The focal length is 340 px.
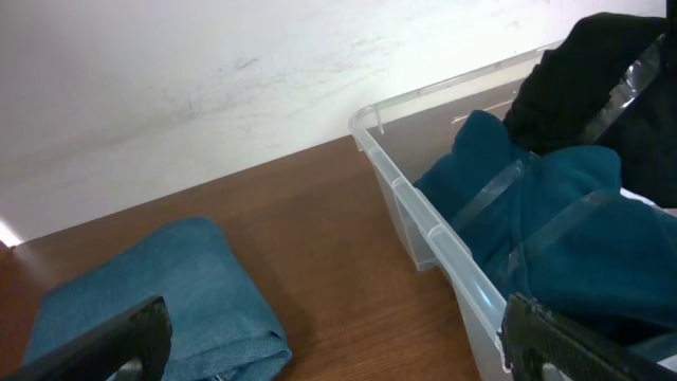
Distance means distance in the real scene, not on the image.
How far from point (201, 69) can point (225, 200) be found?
0.210 m

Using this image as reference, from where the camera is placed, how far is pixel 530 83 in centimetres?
28.1

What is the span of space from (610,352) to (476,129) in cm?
26.0

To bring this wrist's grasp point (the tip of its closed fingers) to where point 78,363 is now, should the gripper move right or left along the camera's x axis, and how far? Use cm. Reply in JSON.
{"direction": "left", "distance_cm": 4.7}

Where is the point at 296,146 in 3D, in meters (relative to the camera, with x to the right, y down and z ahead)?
(-0.078, -0.081, 0.624)

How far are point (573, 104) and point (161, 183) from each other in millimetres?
617

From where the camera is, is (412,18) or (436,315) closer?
(436,315)

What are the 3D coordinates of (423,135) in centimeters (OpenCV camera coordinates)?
(8.0, -5.3, 32.8)

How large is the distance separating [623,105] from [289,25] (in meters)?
0.445

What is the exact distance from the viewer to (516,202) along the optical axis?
0.802 feet

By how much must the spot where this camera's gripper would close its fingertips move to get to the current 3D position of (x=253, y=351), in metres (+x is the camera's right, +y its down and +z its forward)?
(-0.063, 0.084, 0.155)

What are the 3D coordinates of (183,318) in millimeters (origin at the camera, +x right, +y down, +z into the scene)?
(-125, 102, 274)

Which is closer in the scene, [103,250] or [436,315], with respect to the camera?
[436,315]

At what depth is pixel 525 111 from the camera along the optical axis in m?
0.278

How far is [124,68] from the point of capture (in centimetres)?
52.0

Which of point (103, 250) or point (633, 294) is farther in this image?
point (103, 250)

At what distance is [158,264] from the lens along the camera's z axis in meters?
0.342

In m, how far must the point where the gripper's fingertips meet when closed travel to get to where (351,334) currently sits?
0.203

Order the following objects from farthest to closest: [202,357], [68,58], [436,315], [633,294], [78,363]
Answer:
[68,58], [436,315], [202,357], [633,294], [78,363]

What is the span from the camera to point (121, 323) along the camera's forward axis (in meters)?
0.076

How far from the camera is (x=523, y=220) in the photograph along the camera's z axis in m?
0.234

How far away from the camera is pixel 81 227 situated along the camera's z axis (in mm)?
615

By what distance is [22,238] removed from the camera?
0.624m

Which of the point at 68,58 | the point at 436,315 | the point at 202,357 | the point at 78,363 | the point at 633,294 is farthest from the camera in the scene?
the point at 68,58

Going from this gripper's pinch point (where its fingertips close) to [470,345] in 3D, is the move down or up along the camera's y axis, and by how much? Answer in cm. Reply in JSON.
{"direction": "down", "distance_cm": 7.7}

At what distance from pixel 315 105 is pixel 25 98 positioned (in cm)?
44.5

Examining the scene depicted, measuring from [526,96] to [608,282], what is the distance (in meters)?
0.159
